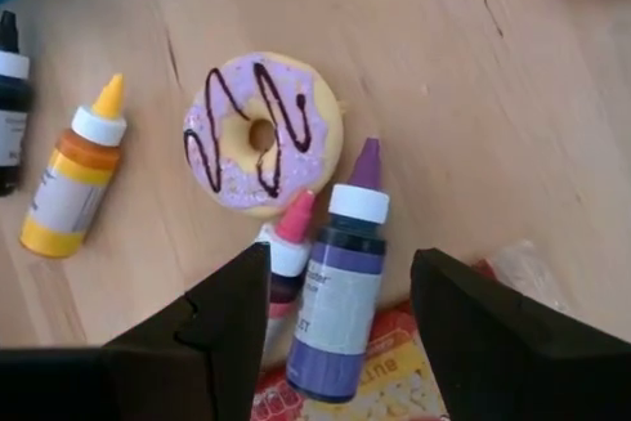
> A vertical line starts at the photo's centre and slides sideways. To reach a side edge without ever crossing the sauce bottle seen at (84, 159), which way should it slide, right or left?
right
> Which side of the sauce bottle seen at (84, 159) is the purple bottle seen at (325, 364) not on, right or left?
left
